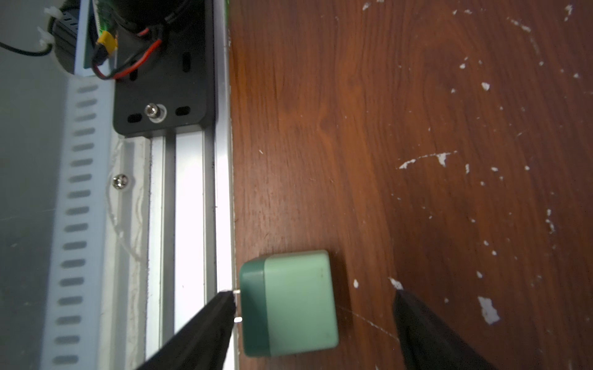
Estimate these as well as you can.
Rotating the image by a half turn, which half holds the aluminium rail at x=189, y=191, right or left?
right
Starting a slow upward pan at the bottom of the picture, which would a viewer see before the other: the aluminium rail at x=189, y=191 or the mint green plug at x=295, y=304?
the mint green plug
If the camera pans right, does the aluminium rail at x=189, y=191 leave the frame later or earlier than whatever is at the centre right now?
earlier
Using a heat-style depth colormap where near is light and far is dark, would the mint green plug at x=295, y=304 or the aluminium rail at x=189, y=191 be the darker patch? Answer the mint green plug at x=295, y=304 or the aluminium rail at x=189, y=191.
the aluminium rail
